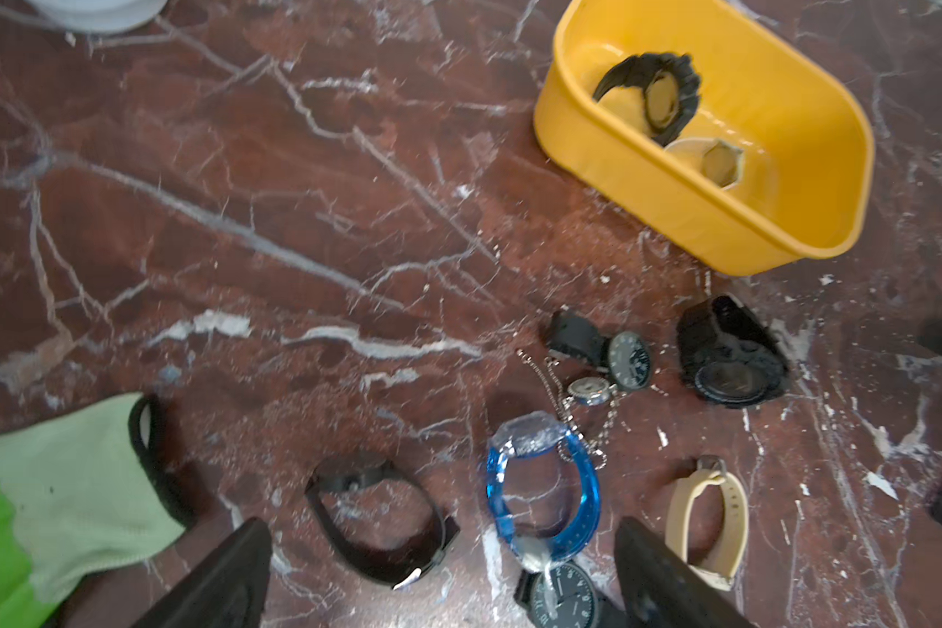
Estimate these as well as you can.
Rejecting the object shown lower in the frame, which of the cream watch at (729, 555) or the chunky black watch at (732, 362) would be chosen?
the chunky black watch
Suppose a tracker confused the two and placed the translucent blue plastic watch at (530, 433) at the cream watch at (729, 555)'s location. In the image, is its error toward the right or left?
right
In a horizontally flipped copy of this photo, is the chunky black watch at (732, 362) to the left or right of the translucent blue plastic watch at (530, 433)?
left
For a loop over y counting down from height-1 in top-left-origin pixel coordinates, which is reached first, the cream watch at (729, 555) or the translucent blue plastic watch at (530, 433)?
the cream watch
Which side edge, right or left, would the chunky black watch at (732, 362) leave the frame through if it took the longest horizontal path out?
left
